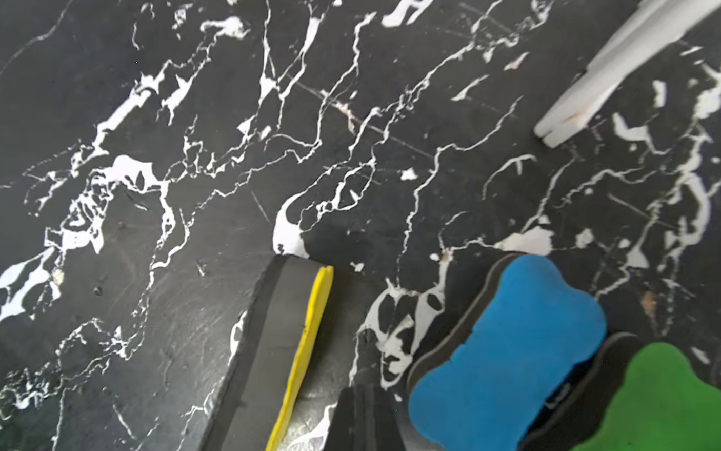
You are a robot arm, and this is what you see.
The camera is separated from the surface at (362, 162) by 150 mm.
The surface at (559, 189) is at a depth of 142 mm.
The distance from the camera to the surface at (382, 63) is 154 mm.
